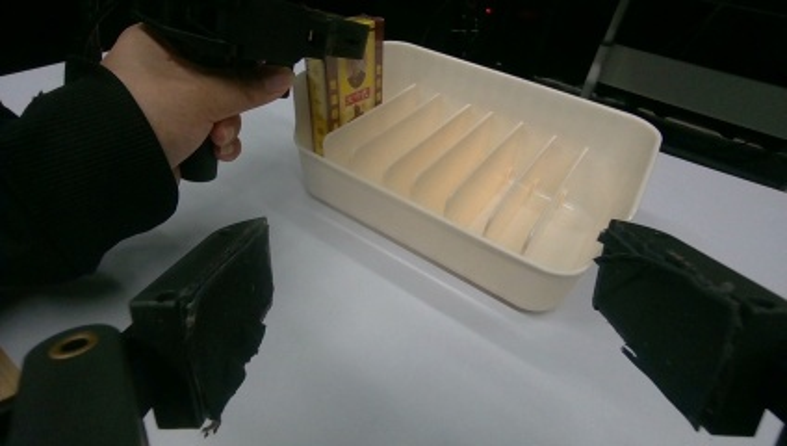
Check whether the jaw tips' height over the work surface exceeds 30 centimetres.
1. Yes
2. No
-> 2.
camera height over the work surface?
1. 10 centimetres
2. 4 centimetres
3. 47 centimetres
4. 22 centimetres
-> 4.
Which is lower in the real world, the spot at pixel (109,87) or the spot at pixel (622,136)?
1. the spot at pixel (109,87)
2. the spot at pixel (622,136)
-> 2.
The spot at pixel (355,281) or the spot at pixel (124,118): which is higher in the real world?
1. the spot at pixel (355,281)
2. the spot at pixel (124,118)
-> 2.
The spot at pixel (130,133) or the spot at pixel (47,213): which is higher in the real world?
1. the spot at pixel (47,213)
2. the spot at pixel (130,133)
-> 2.
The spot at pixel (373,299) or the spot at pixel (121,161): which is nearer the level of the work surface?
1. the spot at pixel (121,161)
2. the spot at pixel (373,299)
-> 2.
